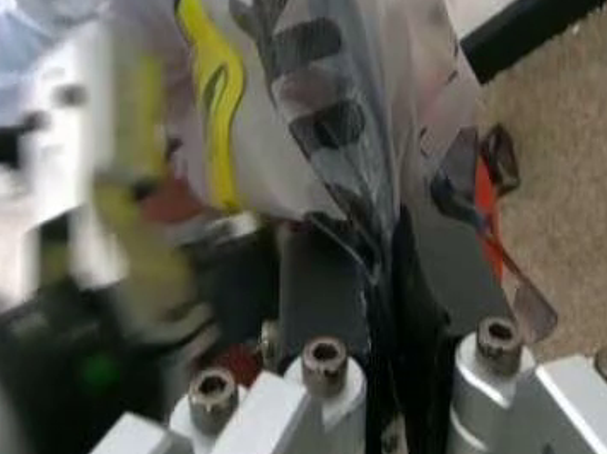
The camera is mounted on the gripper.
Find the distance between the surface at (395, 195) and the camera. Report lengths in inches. 4.5 inches.
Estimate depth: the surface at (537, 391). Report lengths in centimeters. 7.7 centimeters.
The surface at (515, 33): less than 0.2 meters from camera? No.
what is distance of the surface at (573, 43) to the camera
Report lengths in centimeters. 47.1 centimeters.
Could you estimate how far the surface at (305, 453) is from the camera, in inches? 3.0 inches.
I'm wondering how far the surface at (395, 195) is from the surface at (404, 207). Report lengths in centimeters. 0.4 centimeters.
